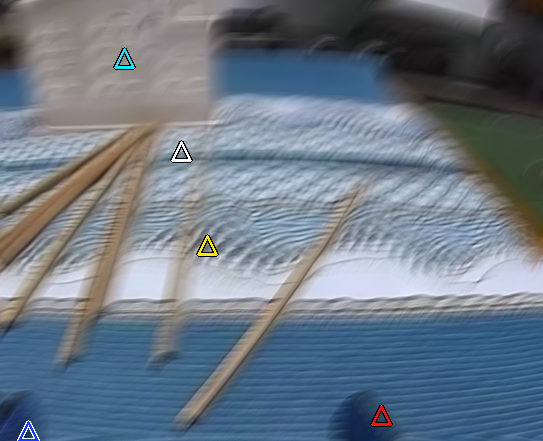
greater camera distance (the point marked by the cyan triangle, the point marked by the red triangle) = The point marked by the cyan triangle.
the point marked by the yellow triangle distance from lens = 26.6 centimeters.
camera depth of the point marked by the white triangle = 36.7 centimeters.
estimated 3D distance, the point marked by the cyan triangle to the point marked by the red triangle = 35.1 centimeters.
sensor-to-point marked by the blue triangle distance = 9.1 centimeters.
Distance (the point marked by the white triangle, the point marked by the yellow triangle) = 13.2 centimeters.
